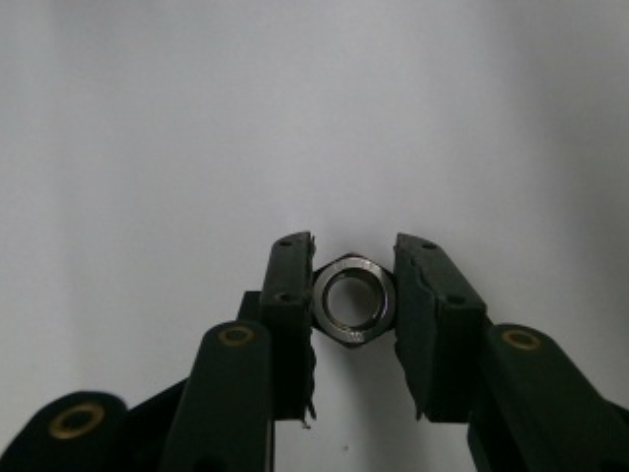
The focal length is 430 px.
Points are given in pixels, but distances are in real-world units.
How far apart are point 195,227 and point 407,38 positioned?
0.088m

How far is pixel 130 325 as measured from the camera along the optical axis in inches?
4.92

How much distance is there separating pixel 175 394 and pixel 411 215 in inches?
3.11

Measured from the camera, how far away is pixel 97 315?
127mm

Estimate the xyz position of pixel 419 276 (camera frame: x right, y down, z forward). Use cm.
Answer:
(2.0, 0.8, 8.0)

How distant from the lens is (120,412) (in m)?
0.056

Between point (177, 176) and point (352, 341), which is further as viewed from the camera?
point (177, 176)

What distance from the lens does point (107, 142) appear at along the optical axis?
0.460 ft

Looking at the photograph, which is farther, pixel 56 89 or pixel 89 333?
pixel 56 89

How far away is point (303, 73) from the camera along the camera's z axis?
0.135 m

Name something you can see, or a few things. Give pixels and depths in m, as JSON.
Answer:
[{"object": "nut", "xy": [354, 299], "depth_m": 0.092}]

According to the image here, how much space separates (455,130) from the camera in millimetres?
124

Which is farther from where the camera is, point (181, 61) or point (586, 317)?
point (181, 61)

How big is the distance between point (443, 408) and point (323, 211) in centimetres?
6.5

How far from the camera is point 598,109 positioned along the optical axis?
119 mm

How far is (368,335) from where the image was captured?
8.6cm

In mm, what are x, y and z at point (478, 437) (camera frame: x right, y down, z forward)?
(27, 33, 70)

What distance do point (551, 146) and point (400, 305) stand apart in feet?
0.227
